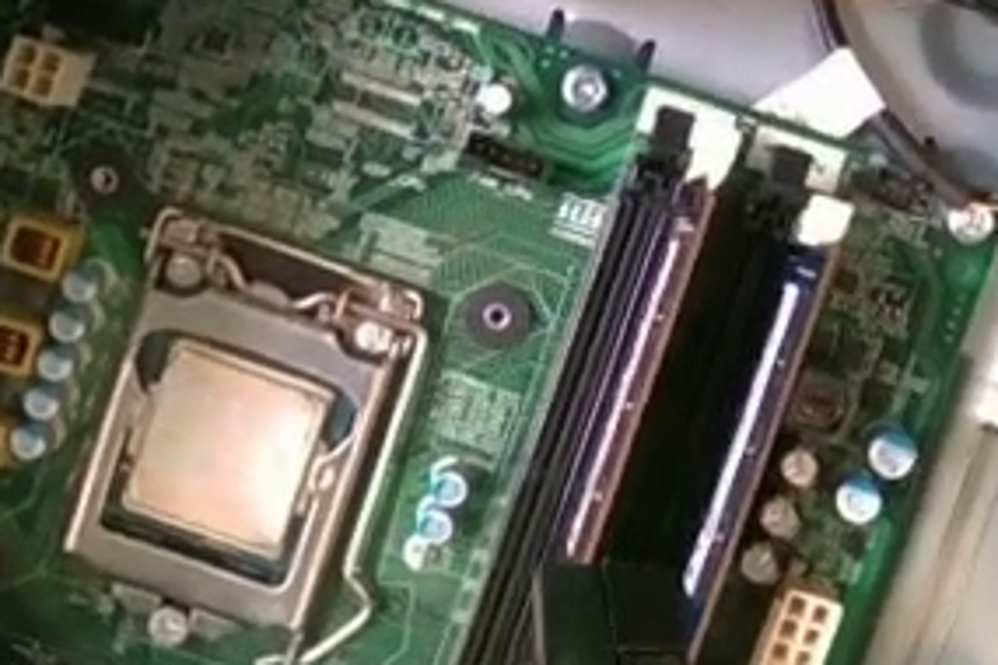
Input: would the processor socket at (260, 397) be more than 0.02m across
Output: Yes
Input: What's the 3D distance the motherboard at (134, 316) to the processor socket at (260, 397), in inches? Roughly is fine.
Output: 1in
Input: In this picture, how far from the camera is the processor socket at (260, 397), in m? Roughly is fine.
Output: 0.24m
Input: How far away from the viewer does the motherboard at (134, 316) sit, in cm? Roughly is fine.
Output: 25cm
